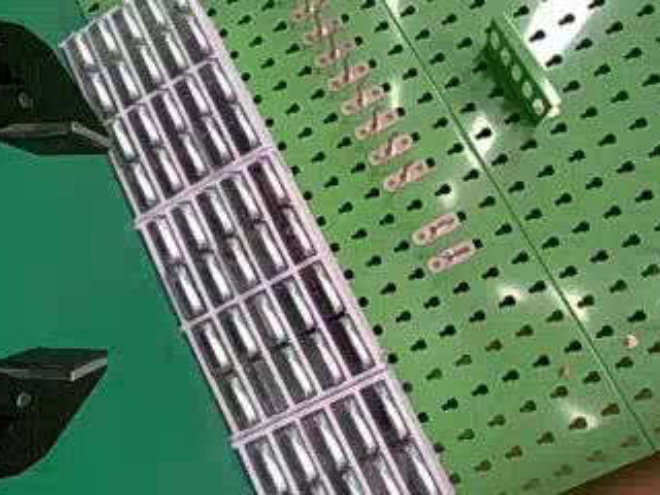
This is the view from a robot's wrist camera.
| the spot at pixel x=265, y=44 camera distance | 791 mm |
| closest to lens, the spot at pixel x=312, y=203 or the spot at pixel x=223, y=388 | the spot at pixel x=223, y=388 |
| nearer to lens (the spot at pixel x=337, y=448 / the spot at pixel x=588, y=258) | the spot at pixel x=337, y=448 |
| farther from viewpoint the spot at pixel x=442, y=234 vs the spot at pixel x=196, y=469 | the spot at pixel x=442, y=234 |
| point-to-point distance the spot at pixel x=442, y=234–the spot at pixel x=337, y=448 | 360 mm |
